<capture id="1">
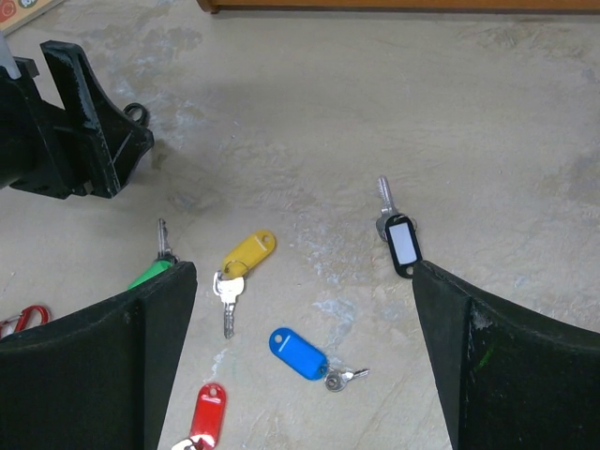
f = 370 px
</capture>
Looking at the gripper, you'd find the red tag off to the left in this shot.
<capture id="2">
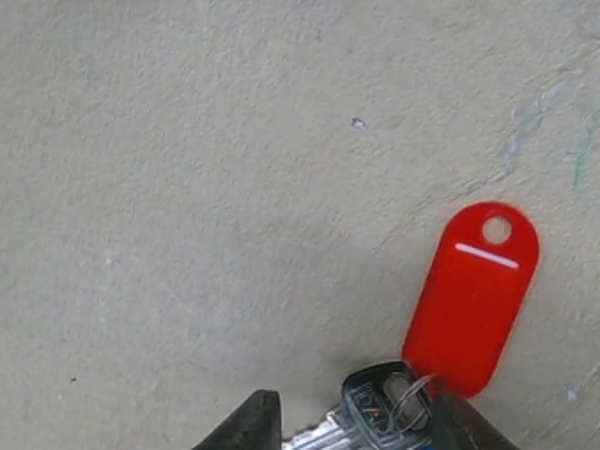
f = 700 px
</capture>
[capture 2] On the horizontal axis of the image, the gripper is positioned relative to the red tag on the left.
